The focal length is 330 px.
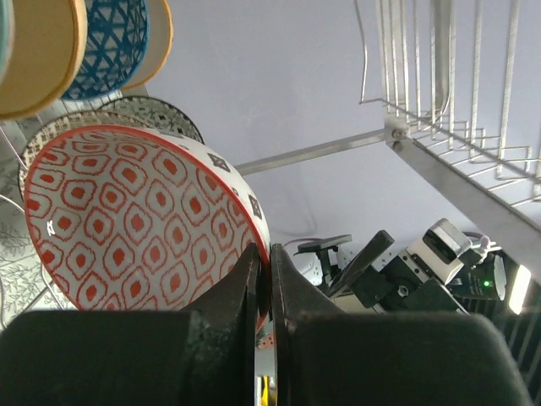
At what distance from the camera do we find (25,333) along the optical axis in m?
0.032

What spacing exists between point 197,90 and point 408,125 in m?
0.416

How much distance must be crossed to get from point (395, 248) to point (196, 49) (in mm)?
488

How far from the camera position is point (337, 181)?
76.8 cm

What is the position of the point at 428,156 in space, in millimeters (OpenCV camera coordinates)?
(168, -55, 350)

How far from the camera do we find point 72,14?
0.155 metres

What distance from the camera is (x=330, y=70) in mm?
634

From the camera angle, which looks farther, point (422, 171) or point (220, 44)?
point (220, 44)

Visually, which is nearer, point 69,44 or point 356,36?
point 69,44

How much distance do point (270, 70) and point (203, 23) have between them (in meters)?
0.144

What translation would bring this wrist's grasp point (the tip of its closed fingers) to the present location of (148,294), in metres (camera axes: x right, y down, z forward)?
(-0.062, 0.027, 0.024)

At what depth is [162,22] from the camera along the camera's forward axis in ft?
0.941

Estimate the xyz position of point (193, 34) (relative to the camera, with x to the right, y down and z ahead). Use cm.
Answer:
(-14.1, -31.3, 58.7)

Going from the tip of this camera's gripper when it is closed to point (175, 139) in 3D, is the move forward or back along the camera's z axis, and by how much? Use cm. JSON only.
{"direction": "back", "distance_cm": 2.1}

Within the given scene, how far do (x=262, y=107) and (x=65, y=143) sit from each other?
560 mm

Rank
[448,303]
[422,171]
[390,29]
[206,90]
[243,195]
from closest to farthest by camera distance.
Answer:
[243,195] < [422,171] < [390,29] < [448,303] < [206,90]

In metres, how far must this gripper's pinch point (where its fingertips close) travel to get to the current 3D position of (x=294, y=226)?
0.685

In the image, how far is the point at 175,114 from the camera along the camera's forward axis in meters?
0.300

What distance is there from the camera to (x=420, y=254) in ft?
1.349

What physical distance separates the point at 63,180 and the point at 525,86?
84.2 cm

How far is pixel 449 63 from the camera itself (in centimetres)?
35.8

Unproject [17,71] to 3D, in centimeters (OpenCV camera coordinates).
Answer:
(-13.1, -7.0, 16.6)

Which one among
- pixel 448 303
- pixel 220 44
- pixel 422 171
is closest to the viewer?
pixel 422 171

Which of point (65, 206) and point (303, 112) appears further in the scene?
point (303, 112)

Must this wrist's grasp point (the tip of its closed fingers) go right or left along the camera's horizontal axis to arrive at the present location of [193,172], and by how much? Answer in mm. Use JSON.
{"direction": "left", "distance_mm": 32}

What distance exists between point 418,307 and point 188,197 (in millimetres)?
351

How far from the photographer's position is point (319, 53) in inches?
24.24
